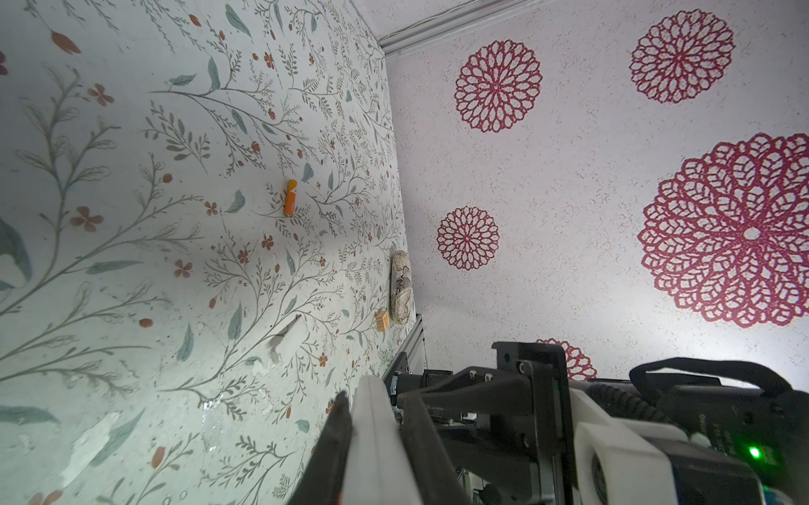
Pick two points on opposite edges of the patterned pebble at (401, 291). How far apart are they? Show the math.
Physical span ≈ 15.6 cm
Opposite edges: (401, 250), (401, 323)
Span in the image = 323 - 250 = 73 px
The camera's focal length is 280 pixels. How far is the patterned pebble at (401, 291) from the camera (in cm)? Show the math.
Distance = focal length * physical span / span in the image = 280 * 15.6 / 73 = 59.8 cm
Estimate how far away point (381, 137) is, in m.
0.678
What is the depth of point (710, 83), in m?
0.591
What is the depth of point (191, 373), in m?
0.216
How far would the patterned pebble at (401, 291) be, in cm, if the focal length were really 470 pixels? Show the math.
Distance = focal length * physical span / span in the image = 470 * 15.6 / 73 = 100.4 cm
